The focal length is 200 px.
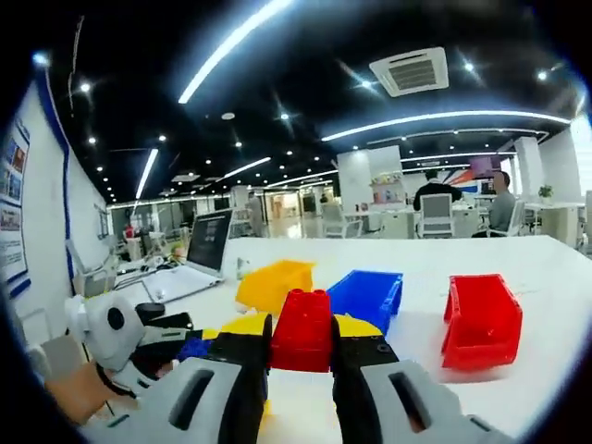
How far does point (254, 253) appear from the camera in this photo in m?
1.03

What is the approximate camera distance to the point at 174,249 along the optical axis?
985mm

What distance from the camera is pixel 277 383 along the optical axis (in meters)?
0.20

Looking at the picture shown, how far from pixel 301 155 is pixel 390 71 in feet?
11.71

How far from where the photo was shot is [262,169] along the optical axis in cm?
508.4

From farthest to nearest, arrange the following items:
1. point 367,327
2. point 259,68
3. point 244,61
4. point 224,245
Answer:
1. point 259,68
2. point 244,61
3. point 224,245
4. point 367,327

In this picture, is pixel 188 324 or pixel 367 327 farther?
pixel 188 324

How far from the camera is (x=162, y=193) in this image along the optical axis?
449.8cm

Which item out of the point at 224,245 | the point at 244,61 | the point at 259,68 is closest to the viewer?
the point at 224,245

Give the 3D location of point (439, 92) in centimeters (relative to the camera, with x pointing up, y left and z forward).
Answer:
(216.9, -231.5, 203.7)

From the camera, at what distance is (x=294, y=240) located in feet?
4.32

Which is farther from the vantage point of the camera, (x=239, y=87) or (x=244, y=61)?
(x=239, y=87)

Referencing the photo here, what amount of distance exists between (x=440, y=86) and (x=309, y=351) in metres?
3.09

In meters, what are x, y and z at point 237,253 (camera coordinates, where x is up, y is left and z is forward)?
(-0.174, 0.363, 1.084)

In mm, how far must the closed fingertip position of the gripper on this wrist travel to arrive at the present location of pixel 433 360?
227

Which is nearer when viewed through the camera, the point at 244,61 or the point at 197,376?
the point at 197,376

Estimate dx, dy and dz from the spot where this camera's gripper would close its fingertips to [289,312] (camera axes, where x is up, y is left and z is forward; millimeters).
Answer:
(1, 17, -17)

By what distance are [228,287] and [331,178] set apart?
4.79 meters

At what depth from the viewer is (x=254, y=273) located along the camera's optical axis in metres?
0.46

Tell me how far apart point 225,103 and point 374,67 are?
2.17 meters

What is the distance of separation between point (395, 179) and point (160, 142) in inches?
192.05

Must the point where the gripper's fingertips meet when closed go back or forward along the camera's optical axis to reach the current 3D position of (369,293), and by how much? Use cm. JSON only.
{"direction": "forward", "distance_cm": 23.5}

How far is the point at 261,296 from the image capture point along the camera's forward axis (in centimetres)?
38.4

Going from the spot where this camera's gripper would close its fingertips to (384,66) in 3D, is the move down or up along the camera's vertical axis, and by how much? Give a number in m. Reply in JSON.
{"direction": "up", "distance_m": 1.817}

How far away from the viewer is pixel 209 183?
197.58 inches

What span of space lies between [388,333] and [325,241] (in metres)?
0.90

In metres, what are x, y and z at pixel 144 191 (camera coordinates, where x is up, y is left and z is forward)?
(0.954, 4.498, 4.282)
